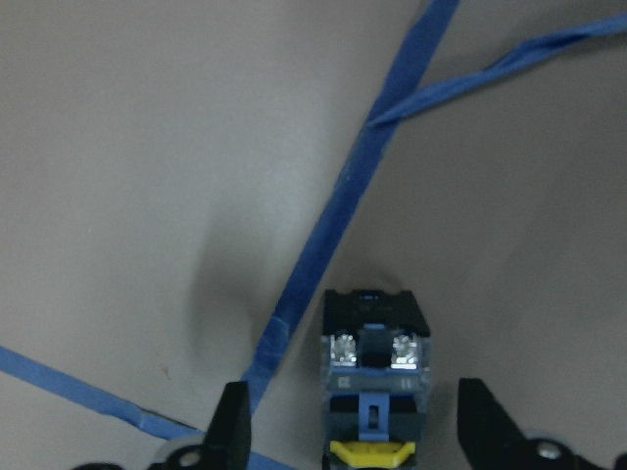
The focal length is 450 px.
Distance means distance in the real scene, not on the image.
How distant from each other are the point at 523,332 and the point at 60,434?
176mm

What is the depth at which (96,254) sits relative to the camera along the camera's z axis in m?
0.156

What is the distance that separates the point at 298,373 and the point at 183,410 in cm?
4.6

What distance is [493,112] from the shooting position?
13.9cm

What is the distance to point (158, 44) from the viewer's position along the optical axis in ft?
0.454

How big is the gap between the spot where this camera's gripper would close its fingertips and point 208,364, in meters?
0.053

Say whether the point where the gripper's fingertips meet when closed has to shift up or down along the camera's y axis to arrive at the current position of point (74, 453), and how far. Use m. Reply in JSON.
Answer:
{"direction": "down", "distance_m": 0.027}

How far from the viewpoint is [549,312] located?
0.507 ft

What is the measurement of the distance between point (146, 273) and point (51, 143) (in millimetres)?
52

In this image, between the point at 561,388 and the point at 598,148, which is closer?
the point at 598,148

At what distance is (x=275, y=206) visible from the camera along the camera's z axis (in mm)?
149

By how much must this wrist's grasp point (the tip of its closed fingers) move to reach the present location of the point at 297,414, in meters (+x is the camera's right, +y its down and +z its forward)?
(-0.019, 0.008, 0.008)

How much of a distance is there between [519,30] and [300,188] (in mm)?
80

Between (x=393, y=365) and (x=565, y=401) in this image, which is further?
(x=565, y=401)

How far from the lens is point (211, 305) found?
0.159 m

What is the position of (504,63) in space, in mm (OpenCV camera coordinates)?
(55, -51, 133)

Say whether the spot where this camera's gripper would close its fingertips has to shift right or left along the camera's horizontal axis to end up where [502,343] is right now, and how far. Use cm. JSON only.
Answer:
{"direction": "right", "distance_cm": 5.2}

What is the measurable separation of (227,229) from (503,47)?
0.335 feet

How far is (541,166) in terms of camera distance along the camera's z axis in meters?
0.143

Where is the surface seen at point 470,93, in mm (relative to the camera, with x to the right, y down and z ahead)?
(47, -44, 138)

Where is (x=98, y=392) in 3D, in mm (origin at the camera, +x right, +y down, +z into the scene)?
(-81, 58, 169)

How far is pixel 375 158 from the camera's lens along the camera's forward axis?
14.4 centimetres

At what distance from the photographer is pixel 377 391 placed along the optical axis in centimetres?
12.4

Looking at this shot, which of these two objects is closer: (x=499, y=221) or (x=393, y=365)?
(x=393, y=365)

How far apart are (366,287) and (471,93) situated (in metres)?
0.070
